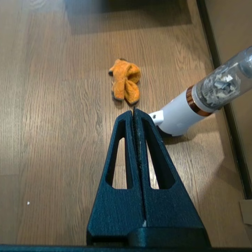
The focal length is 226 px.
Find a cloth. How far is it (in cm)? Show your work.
Pixel: (125, 81)
Edge pixels: (123, 100), (125, 60)
Size in pixels = sqrt((125 - 123)**2 + (100 - 60)**2) = 40 px
Actual size ~ 12.8 cm
Distance from the camera = focal length * actual size / size in pixels = 226 * 12.8 / 40 = 72.3 cm
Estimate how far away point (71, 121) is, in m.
0.702
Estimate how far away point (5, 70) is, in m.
0.774
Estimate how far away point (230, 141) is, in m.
0.662
